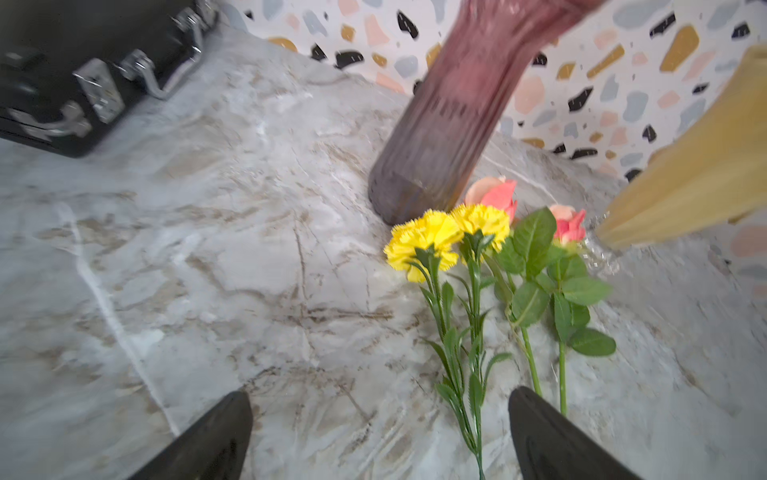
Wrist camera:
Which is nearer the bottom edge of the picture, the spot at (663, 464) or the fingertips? the spot at (663, 464)
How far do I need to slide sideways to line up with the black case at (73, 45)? left: 24.4 centimeters
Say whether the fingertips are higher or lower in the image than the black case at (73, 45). lower
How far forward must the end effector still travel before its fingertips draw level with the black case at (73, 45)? 19.9 centimeters
